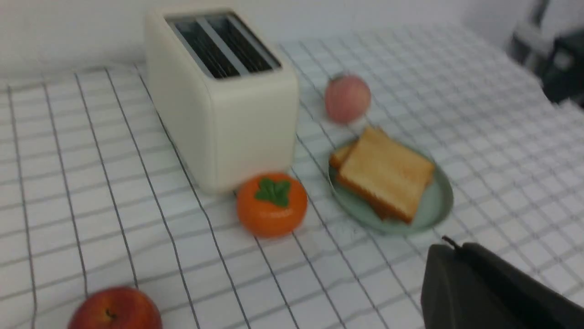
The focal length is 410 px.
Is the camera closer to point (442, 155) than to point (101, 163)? no
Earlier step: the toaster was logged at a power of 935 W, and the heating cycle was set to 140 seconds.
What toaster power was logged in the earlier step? 935 W
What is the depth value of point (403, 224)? about 21.8 in
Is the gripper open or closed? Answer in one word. Open
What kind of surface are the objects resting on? A white tiled surface
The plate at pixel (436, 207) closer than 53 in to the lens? yes
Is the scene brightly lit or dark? Brightly lit
